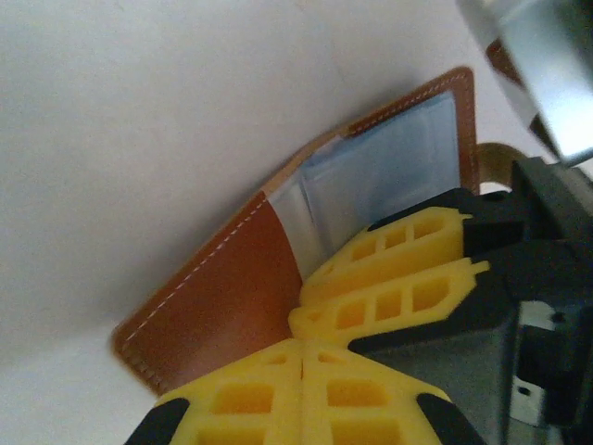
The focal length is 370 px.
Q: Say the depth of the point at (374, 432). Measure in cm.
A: 5.8 cm
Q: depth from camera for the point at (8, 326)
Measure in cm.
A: 8.5 cm
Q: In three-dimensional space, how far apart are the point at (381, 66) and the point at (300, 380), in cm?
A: 11.9 cm
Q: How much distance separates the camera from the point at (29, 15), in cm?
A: 7.2 cm
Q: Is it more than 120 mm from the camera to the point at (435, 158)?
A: yep
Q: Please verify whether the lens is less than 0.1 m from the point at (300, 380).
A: yep
